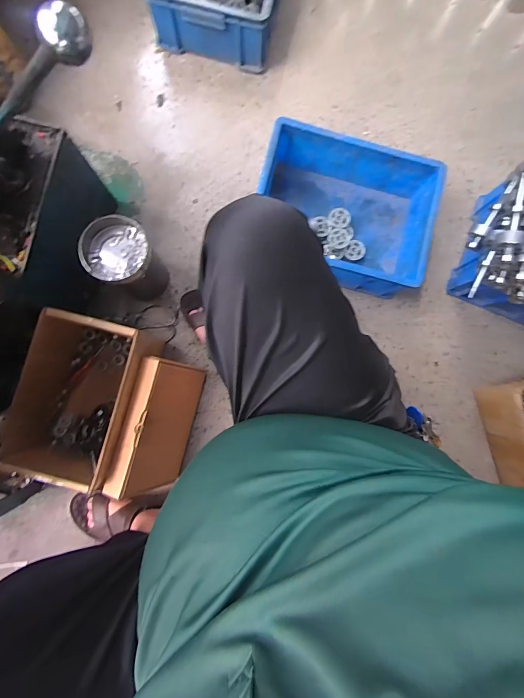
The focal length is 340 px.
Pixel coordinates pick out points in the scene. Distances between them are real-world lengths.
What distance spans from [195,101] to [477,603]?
113.3cm

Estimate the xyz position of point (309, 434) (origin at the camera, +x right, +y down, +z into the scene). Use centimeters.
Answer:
(5.0, 9.1, 36.5)

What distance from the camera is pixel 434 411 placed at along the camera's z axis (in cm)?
88.7

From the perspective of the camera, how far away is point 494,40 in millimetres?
1035

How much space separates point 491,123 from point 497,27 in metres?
0.32

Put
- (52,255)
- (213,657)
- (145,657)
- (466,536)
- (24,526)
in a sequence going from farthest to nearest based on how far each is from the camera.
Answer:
(24,526), (52,255), (145,657), (213,657), (466,536)

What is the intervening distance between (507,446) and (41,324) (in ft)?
3.39

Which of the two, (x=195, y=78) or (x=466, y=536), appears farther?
(x=195, y=78)

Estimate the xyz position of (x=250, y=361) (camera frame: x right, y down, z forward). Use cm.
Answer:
(-1.3, 1.5, 40.8)

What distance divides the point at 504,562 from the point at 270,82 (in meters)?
1.13

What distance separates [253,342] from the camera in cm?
38.9

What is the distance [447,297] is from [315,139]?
0.52 metres

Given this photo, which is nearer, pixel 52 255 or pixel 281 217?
pixel 281 217

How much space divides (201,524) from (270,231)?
290 mm

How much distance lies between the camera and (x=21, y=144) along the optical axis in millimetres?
604

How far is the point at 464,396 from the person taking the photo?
913 millimetres

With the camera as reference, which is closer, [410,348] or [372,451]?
[372,451]

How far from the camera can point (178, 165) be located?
35.65 inches

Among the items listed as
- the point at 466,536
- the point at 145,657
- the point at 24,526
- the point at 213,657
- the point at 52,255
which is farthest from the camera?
the point at 24,526

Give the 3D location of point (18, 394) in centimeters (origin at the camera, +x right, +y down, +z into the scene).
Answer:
(-45.6, 8.5, 64.5)

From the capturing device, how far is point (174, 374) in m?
0.72

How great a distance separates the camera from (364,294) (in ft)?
2.92

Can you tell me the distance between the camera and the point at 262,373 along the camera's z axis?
41.3 centimetres
